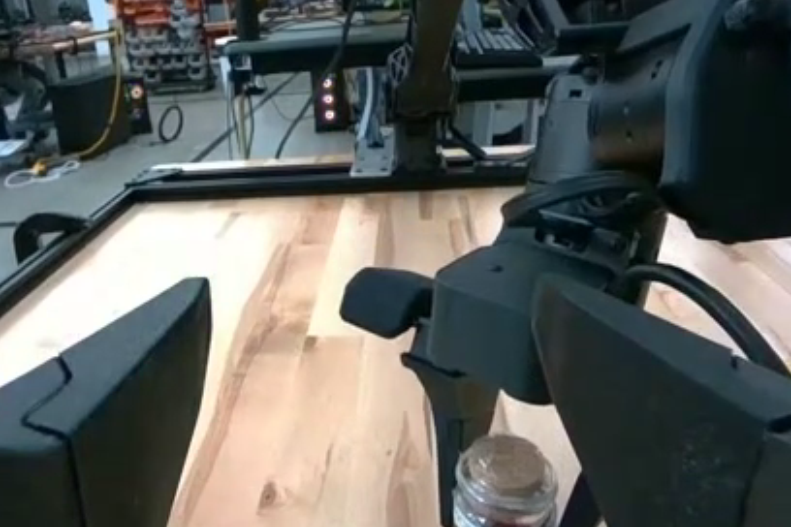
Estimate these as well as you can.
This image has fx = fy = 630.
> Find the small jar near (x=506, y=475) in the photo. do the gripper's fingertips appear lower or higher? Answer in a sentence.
The gripper's fingertips are higher in the photo.
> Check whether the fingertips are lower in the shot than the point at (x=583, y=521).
No.
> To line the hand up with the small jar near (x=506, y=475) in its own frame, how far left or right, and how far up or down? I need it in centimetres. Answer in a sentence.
Go 6.6 cm to the right and 13.6 cm down.
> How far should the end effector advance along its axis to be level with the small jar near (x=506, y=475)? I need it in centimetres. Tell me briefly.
Roughly 10.0 cm.
